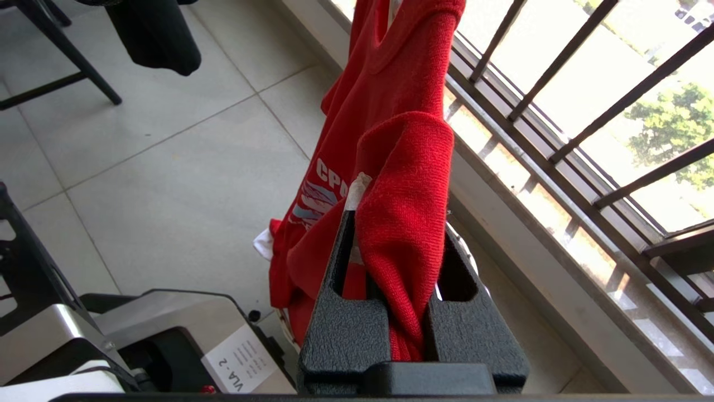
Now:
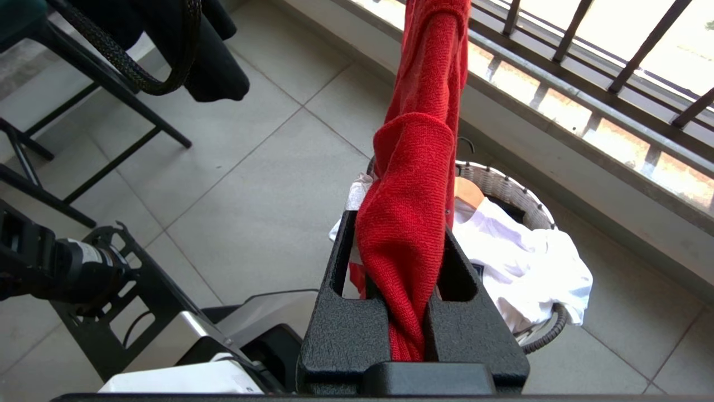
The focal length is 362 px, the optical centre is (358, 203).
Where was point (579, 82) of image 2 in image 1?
[525, 145]
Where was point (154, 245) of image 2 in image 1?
[48, 205]
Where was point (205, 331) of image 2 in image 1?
[80, 332]
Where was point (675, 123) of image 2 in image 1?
[595, 204]
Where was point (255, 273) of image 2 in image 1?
[163, 260]
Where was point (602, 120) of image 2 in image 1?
[537, 185]
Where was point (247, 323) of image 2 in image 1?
[138, 320]
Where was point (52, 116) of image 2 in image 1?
out of view
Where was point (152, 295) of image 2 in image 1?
[19, 278]
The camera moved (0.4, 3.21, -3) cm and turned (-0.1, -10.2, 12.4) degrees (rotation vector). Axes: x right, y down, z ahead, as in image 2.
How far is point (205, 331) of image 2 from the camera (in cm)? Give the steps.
Match in image 1: (80, 332)
Lens distortion: small
Without the rotation = (80, 332) rotated by (0.1, 10.2, -12.4) degrees = (200, 363)
Shift in y = 363 - 331 = 32 px
Pixels from centre = 363 - 203 = 160 px
Depth = (focal length * move down - pixels from centre * move ahead) / shift = (362 * 3.21 - 160 * (-3)) / 32 = (1162.02 - (-480)) / 32 = 1642.02 / 32 = 51.3 cm
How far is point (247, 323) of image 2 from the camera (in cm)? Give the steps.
Match in image 1: (138, 320)
Lens distortion: small
Without the rotation = (138, 320) rotated by (0.1, 10.2, -12.4) degrees = (245, 345)
Shift in y = 345 - 323 = 22 px
Pixels from centre = 345 - 203 = 142 px
Depth = (focal length * move down - pixels from centre * move ahead) / shift = (362 * 3.21 - 142 * (-3)) / 22 = (1162.02 - (-426)) / 22 = 1588.02 / 22 = 72.2 cm
